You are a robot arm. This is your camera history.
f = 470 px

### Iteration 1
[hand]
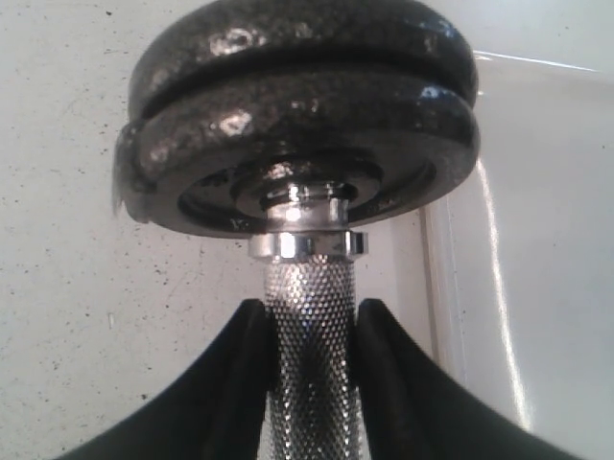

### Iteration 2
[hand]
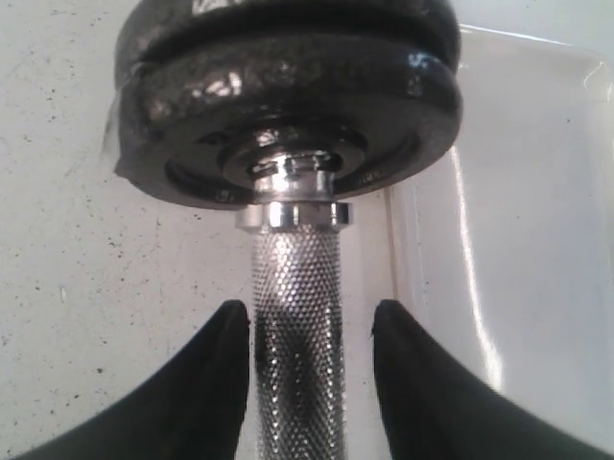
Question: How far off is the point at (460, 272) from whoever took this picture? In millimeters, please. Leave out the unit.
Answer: 224

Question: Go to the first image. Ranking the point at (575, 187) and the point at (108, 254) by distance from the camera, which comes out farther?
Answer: point at (575, 187)

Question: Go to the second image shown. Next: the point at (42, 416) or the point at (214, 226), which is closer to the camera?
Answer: point at (42, 416)

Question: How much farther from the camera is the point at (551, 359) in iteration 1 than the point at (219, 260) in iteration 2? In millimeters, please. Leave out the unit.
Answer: 73

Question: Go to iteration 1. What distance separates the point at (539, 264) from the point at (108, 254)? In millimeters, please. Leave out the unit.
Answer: 204

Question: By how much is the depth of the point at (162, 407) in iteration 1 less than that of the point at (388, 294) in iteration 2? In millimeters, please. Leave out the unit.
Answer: 132

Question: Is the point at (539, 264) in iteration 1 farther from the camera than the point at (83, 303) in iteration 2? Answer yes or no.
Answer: yes

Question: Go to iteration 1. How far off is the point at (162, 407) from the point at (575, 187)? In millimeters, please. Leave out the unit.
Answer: 268

